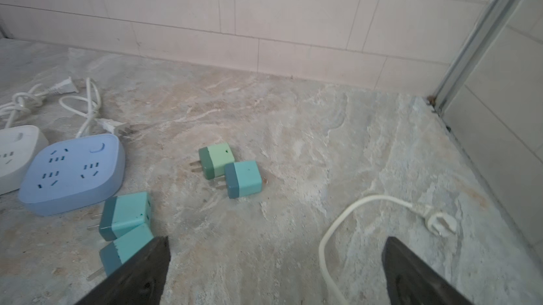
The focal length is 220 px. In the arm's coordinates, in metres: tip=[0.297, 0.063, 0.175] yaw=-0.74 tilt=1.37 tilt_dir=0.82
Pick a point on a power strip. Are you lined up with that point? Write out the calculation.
Power strip: at (76, 171)
Going straight down, the gripper lands: below the image
Gap right in the image ≈ -0.233 m
Gap up in the image ≈ 0.144 m
Image right, in the arm's axes = (cos(yaw), sin(yaw)) = (cos(-0.74), sin(-0.74)) = (0.738, -0.674)
Image up, in the arm's axes = (-sin(yaw), cos(yaw)) = (0.674, 0.738)
Move = gap right × image right + gap up × image up = -0.233 × (0.738, -0.674) + 0.144 × (0.674, 0.738) = (-0.075, 0.263) m
Target = tip + move = (0.297, 0.063) + (-0.075, 0.263) = (0.222, 0.326) m
Length of the move = √((-0.075)² + 0.263²) = 0.273 m
Lined up (within 0.02 m)? 0.273 ≥ 0.02, so no
